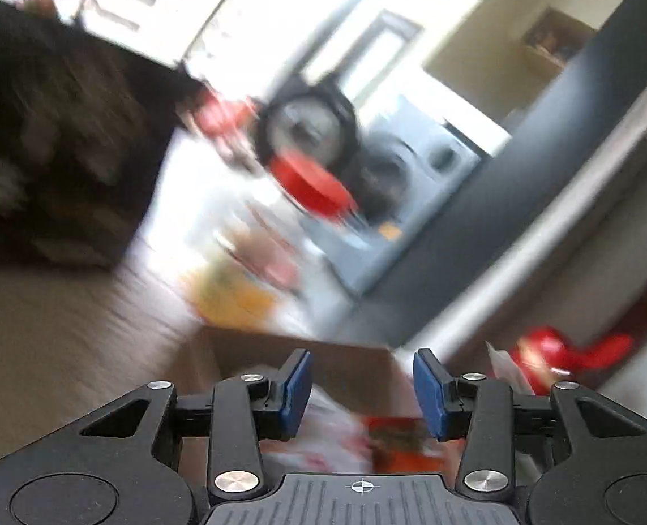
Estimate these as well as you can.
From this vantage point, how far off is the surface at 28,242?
22.7 centimeters
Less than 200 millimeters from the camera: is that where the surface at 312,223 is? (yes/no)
no
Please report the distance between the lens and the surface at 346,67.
223.5 centimeters
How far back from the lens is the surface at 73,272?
26.9 centimeters
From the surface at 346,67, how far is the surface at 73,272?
227.9 centimeters
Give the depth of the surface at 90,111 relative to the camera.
21.6 centimeters
